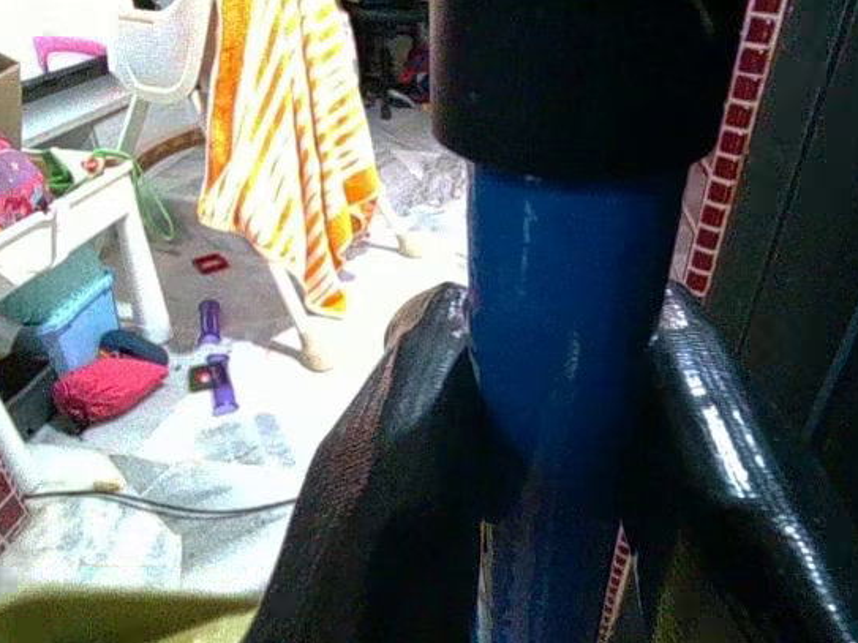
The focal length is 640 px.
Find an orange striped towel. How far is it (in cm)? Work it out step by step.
Location: (294, 131)
Edge pixels: (204, 110), (365, 115)
Span in the image = √((365 - 204)² + (115 - 110)²) = 161 px
Physical span ≈ 32.7 cm
Distance from the camera = focal length × physical span / span in the image = 640 × 32.7 / 161 = 130.0 cm
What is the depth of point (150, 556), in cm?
95.0
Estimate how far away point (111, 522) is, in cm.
99.3
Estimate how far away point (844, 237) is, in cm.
47.5
